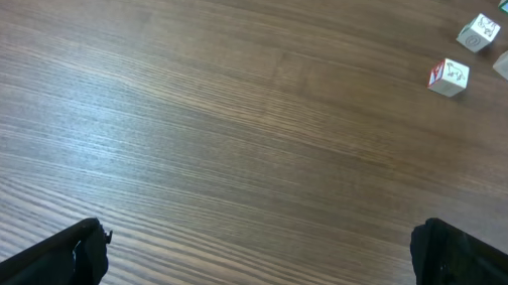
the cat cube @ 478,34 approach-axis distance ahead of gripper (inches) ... 13.3
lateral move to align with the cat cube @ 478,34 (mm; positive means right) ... 264
